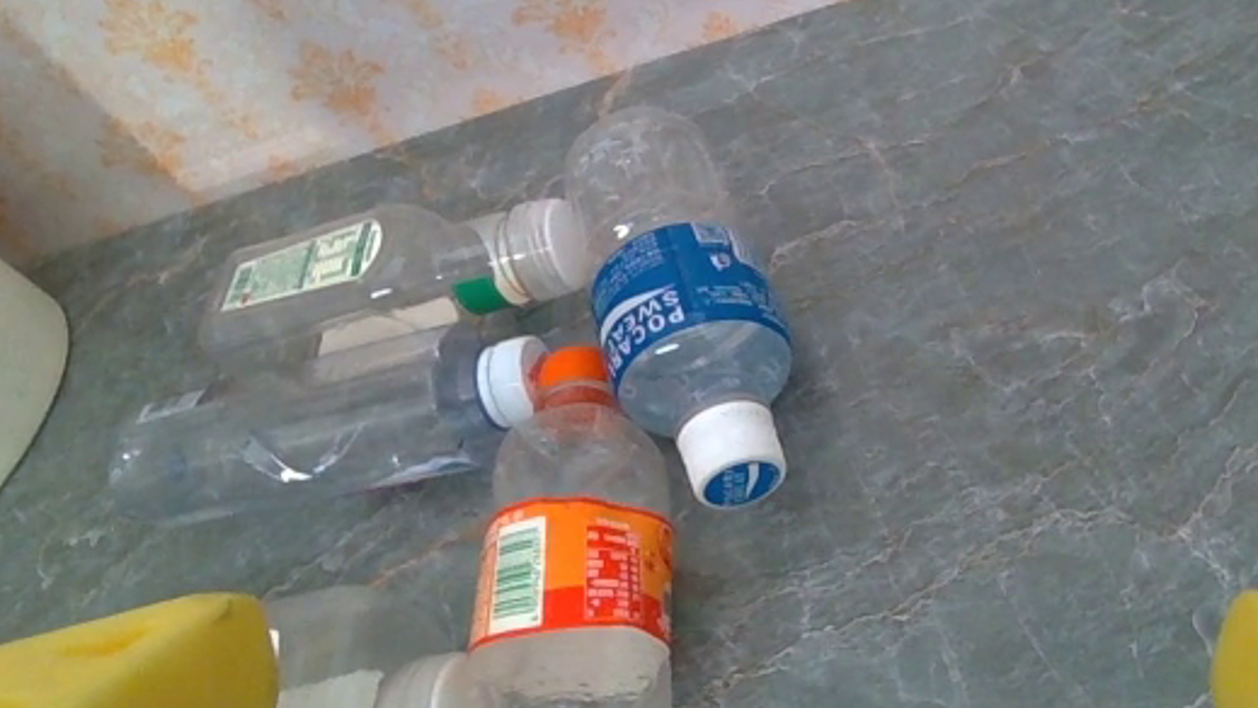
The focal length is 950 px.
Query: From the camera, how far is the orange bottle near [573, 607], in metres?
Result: The depth is 0.26 metres.
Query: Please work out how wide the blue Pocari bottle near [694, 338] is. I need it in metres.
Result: About 0.06 metres, judging by the image.
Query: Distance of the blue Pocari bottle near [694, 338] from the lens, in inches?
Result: 12 inches or so.
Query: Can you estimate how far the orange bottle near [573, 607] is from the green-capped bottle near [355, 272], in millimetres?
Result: It's about 186 millimetres.
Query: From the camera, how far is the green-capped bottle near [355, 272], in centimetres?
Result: 38 centimetres or so.
